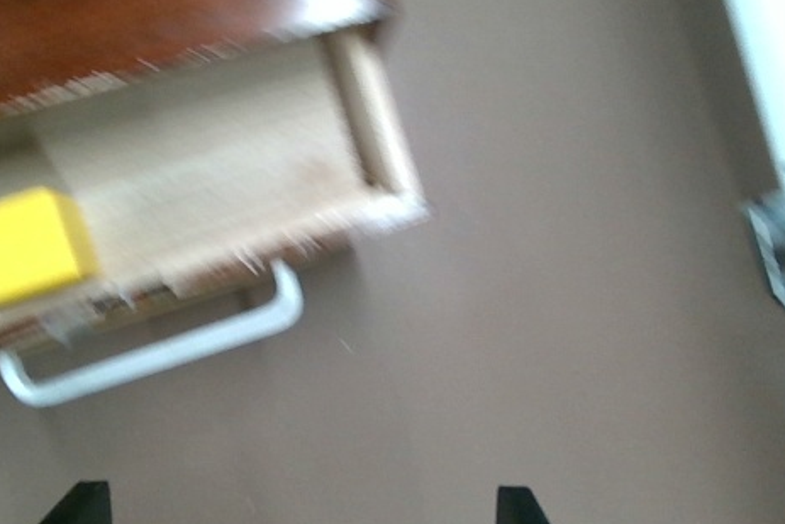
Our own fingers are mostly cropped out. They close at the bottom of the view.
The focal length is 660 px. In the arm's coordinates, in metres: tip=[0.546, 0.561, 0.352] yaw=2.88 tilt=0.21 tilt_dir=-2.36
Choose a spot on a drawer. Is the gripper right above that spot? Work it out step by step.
Drawer: pixel (216, 168)
Spot straight below the gripper: (287, 371)
Error right in the picture ≈ -0.043 m
Error up in the picture ≈ 0.134 m
Picture right, in the arm's axes = (cos(yaw), sin(yaw)) = (cos(2.88), sin(2.88)) = (-0.966, 0.259)
Picture up, in the arm's axes = (-sin(yaw), cos(yaw)) = (-0.259, -0.966)
Move = error right × picture right + error up × picture up = -0.043 × (-0.966, 0.259) + 0.134 × (-0.259, -0.966) = (0.007, -0.141) m
Goal = tip + move = (0.546, 0.561) + (0.007, -0.141) = (0.553, 0.420) m
Distance to move = √(0.007² + (-0.141)²) = 0.141 m
Lined up (within 0.02 m)? 0.141 ≥ 0.02, so no
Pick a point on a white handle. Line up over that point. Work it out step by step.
White handle: pixel (256, 324)
Spot straight below the gripper: (287, 371)
Error right in the picture ≈ -0.019 m
Error up in the picture ≈ 0.040 m
Picture right, in the arm's axes = (cos(yaw), sin(yaw)) = (cos(2.88), sin(2.88)) = (-0.966, 0.259)
Picture up, in the arm's axes = (-sin(yaw), cos(yaw)) = (-0.259, -0.966)
Move = error right × picture right + error up × picture up = -0.019 × (-0.966, 0.259) + 0.040 × (-0.259, -0.966) = (0.008, -0.044) m
Goal = tip + move = (0.546, 0.561) + (0.008, -0.044) = (0.554, 0.517) m
Distance to move = √(0.008² + (-0.044)²) = 0.045 m
Already lined up (within 0.02 m)? 0.045 ≥ 0.02, so no
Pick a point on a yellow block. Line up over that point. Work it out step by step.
Yellow block: pixel (27, 239)
Spot straight below the gripper: (287, 371)
Error right in the picture ≈ -0.134 m
Error up in the picture ≈ 0.086 m
Picture right, in the arm's axes = (cos(yaw), sin(yaw)) = (cos(2.88), sin(2.88)) = (-0.966, 0.259)
Picture up, in the arm's axes = (-sin(yaw), cos(yaw)) = (-0.259, -0.966)
Move = error right × picture right + error up × picture up = -0.134 × (-0.966, 0.259) + 0.086 × (-0.259, -0.966) = (0.107, -0.118) m
Goal = tip + move = (0.546, 0.561) + (0.107, -0.118) = (0.653, 0.443) m
Distance to move = √(0.107² + (-0.118)²) = 0.159 m
Already lined up (within 0.02 m)? 0.159 ≥ 0.02, so no
